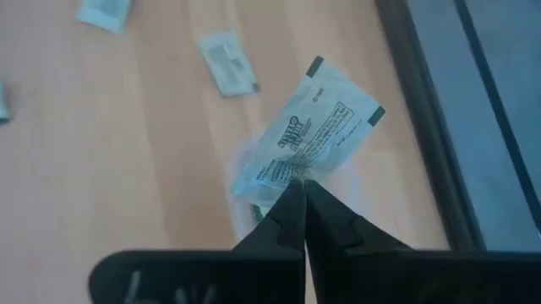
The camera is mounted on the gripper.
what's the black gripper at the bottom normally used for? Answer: grabbing and holding things
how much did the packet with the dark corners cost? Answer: can't tell from the photo
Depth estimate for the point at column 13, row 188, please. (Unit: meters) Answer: 0.186
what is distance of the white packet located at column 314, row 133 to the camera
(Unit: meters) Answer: 0.102
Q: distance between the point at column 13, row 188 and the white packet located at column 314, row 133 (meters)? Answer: 0.213
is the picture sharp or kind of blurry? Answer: it's kind of blurry, so most of the small print is hard to read.
